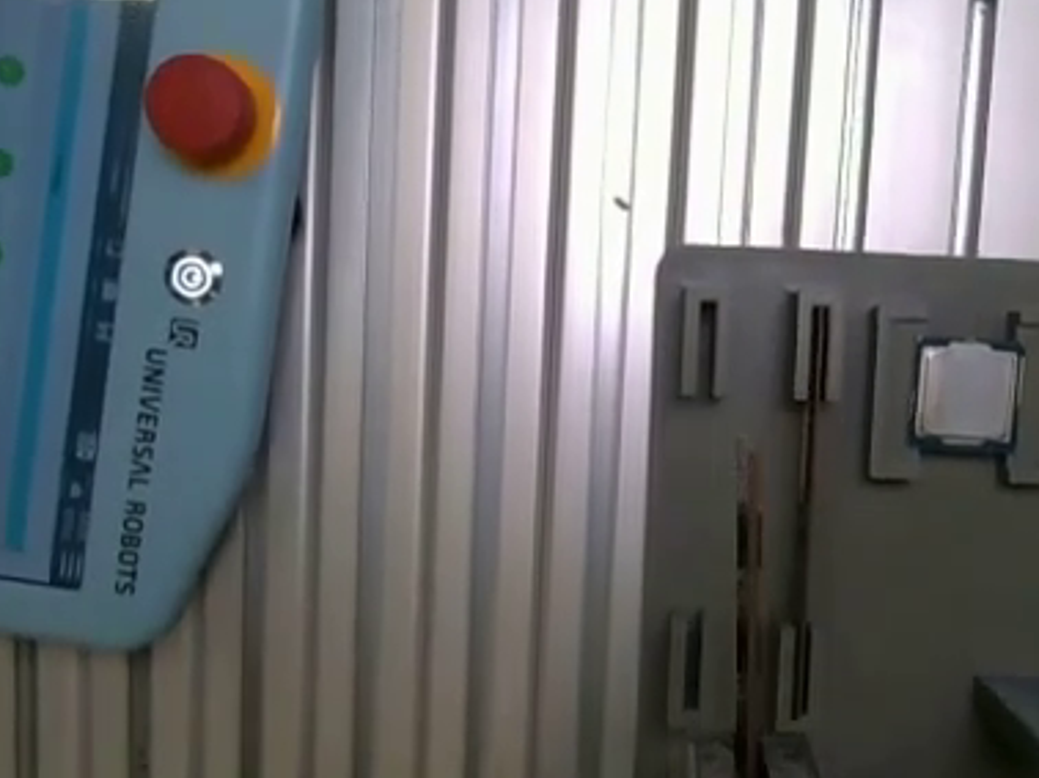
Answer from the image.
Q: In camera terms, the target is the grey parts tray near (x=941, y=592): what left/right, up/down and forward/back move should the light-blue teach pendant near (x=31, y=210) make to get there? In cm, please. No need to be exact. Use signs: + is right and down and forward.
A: +29, +12, +4
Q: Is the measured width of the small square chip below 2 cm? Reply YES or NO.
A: NO
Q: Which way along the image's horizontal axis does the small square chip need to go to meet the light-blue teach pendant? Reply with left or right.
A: left
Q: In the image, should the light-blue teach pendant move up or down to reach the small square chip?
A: down
